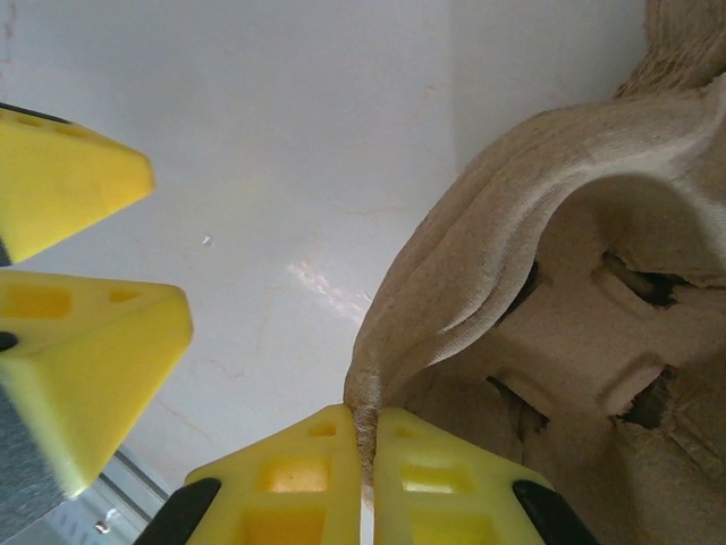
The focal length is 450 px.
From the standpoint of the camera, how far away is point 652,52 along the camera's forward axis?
0.140 meters

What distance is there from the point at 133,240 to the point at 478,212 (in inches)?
8.70

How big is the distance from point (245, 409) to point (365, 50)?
18.8 centimetres

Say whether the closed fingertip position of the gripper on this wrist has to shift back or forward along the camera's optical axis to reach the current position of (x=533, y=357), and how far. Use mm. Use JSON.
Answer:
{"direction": "forward", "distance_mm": 37}

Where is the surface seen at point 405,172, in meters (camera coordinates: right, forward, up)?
(0.018, 0.183, 0.041)

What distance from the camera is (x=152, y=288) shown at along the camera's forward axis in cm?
9.2

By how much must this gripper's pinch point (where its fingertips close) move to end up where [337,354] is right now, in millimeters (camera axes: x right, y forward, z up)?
(-13, 121, -6)

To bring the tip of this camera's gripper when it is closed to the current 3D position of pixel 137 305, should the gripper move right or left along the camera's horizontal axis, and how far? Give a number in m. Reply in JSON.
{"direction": "left", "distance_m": 0.045}

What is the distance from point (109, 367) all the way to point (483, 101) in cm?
14.9

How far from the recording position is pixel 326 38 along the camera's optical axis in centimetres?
18.1

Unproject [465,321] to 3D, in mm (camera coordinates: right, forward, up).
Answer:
(20, 85, -9)

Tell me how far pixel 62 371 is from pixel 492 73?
16.0 centimetres

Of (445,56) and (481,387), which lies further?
(445,56)

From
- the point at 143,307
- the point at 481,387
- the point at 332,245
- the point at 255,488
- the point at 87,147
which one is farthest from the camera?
the point at 332,245

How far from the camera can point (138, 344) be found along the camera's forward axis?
8.7cm

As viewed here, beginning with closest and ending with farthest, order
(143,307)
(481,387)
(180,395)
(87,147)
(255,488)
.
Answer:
(255,488), (143,307), (481,387), (87,147), (180,395)

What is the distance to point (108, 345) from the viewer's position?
8.0cm

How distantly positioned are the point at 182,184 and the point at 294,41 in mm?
90

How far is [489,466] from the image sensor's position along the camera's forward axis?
6.8 cm

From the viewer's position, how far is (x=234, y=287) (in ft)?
0.746

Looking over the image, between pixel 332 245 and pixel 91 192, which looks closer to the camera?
pixel 91 192

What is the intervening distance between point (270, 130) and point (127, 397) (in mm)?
144

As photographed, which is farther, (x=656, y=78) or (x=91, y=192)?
(x=91, y=192)

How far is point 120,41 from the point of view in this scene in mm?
218

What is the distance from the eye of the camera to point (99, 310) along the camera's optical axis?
8.1 centimetres

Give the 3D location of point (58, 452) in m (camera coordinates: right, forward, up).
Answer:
(-0.052, 0.076, -0.031)

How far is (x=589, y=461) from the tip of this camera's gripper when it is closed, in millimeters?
70
